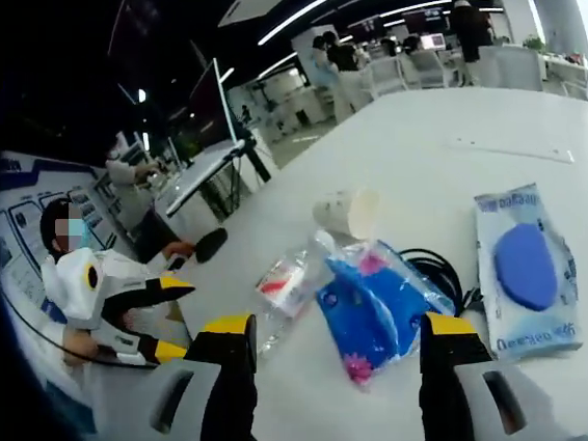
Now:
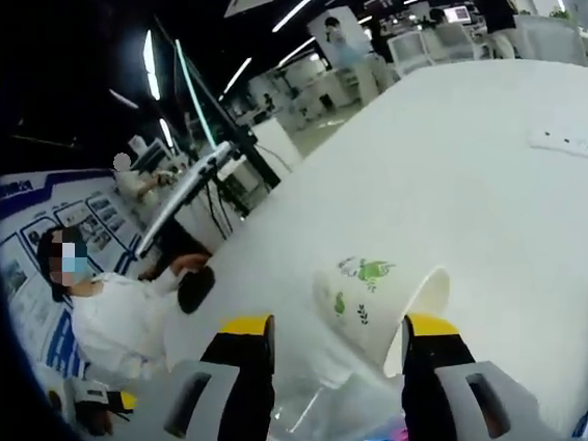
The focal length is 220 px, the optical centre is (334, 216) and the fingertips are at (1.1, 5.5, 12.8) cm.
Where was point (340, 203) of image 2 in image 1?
[321, 185]
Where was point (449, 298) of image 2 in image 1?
[376, 210]
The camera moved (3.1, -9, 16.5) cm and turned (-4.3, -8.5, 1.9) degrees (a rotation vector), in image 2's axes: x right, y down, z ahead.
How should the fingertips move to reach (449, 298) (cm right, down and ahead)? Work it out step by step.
Same point in image 1: (376, 210)
Lens distortion: too large to triangulate
Depth by eye ≈ 14.7 cm
Right of the camera ≈ 9.0 cm
Down from the camera ≈ 6.4 cm
From the fingertips = (right, down, depth) − fingertips = (9.0, 6.4, 14.7) − (1.1, 5.5, 12.8) = (7.9, 0.9, 1.9) cm
Between the fingers? no
